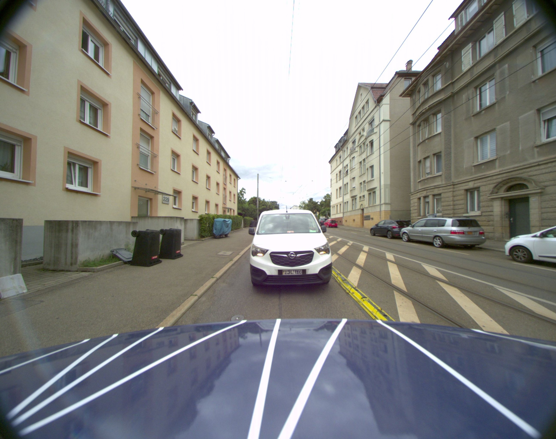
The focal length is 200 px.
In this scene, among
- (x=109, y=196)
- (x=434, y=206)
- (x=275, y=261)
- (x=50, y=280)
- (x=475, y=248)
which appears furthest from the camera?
(x=434, y=206)

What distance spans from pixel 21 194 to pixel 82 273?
3280 millimetres

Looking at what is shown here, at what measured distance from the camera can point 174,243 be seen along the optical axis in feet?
21.7

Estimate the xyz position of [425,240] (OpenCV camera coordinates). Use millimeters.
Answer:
(8217, 1032, 10928)

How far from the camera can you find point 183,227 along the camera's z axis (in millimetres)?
11440

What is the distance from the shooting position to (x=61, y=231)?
4.74 m

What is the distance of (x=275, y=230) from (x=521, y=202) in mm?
13711

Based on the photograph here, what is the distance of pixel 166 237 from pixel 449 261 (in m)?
10.3

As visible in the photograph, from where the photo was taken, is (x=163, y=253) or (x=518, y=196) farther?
(x=518, y=196)

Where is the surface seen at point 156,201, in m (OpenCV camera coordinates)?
(-7.30, -1.21, 11.65)

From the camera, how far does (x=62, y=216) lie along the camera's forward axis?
21.7ft

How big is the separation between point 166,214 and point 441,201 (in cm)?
2021

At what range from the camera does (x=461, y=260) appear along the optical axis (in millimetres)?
7502

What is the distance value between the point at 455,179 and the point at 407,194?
29.1 feet

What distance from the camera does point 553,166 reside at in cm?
888

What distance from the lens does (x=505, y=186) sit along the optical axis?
423 inches

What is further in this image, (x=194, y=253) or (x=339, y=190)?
(x=339, y=190)

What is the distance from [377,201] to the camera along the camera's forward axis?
2407 centimetres

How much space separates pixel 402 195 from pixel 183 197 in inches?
897

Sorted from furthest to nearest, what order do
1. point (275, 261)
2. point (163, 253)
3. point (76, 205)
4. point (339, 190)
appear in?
1. point (339, 190)
2. point (76, 205)
3. point (163, 253)
4. point (275, 261)

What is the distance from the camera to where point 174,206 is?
1432 centimetres

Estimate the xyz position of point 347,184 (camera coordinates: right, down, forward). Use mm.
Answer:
(12202, -6691, 34985)

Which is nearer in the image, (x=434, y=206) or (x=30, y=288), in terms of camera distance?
(x=30, y=288)
